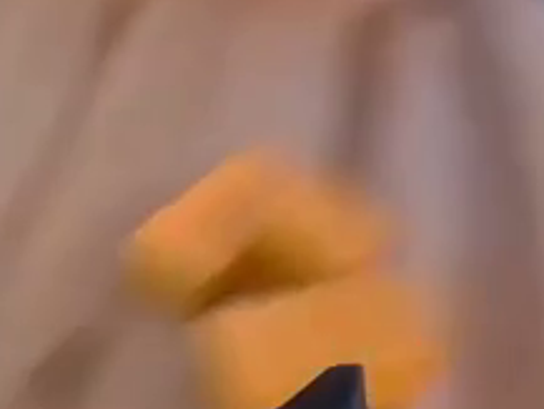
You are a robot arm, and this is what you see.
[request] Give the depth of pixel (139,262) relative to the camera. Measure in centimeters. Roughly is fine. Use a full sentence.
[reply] Pixel (139,262) is at a depth of 26 centimeters.
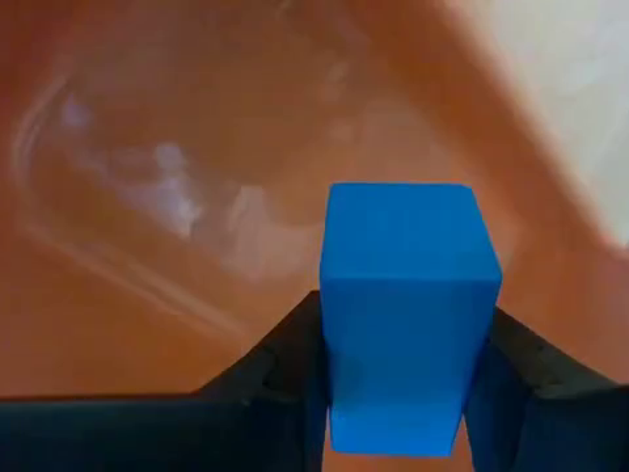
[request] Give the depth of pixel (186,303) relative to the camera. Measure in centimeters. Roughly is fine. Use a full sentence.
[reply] Pixel (186,303) is at a depth of 17 centimeters.
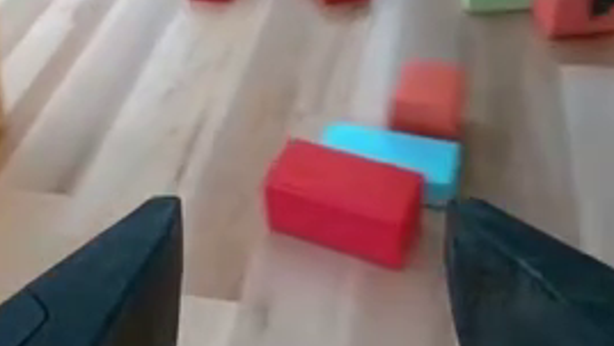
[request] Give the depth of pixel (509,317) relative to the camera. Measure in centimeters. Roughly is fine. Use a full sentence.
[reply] Pixel (509,317) is at a depth of 9 centimeters.
